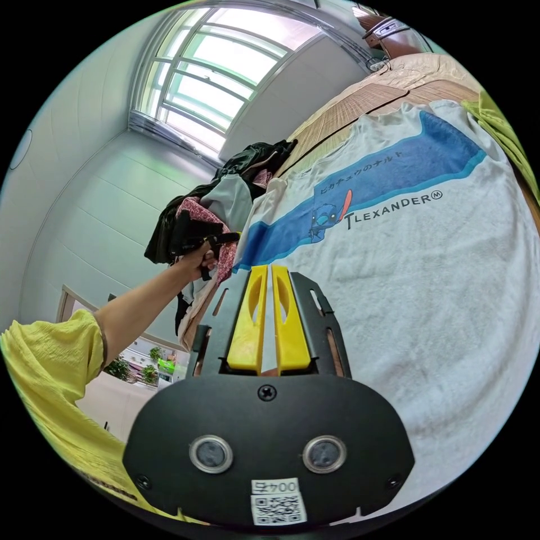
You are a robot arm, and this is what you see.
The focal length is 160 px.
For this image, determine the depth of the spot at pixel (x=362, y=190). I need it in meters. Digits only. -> 0.190
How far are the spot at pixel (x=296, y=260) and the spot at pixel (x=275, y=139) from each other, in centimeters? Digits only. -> 215.3
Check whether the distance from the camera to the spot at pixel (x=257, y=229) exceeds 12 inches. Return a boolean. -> true
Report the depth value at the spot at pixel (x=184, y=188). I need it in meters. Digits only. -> 2.065
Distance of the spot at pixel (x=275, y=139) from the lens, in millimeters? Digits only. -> 1585
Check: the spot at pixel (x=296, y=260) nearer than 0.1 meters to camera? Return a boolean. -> false
